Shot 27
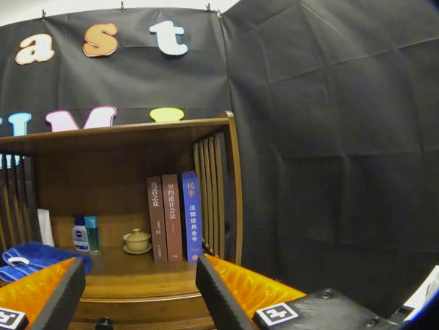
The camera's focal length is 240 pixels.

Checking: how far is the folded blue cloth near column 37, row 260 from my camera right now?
38.8 centimeters
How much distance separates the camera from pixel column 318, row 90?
87.9 centimeters
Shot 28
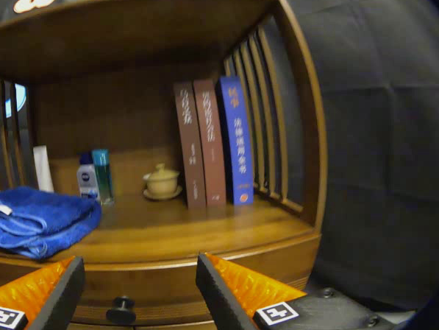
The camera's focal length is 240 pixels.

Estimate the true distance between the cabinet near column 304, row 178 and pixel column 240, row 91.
21.2 centimeters
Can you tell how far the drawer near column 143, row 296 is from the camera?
25.1 centimeters
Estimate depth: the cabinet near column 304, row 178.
33.0 centimeters
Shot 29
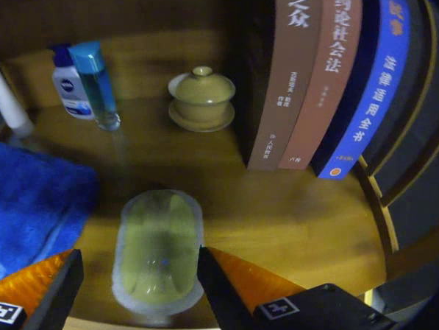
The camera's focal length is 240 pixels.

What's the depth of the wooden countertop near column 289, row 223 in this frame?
23.3 centimeters
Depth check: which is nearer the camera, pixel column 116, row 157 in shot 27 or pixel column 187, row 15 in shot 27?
pixel column 116, row 157 in shot 27
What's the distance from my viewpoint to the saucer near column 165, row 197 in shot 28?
50.6 centimeters
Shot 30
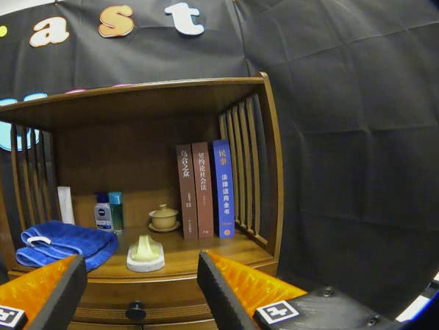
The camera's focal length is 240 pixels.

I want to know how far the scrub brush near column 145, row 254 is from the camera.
40.3 centimeters
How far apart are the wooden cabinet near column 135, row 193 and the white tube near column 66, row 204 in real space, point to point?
21.5 centimeters
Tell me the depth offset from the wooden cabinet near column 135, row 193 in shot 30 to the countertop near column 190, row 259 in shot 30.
-23.6 centimeters
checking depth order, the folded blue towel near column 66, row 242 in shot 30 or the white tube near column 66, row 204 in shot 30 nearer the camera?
the folded blue towel
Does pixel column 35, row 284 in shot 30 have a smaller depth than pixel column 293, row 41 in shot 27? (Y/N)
Y
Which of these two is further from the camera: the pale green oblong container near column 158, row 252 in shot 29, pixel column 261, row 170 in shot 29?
pixel column 261, row 170 in shot 29
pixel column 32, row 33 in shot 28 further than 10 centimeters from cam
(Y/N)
Y
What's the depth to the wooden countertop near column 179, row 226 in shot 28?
36.5 centimeters
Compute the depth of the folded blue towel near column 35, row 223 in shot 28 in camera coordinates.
24.9 centimeters
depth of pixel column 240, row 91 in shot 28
42.6 centimeters
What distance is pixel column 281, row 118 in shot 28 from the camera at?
38.6 centimeters
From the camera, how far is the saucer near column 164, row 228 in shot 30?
62.6 centimeters
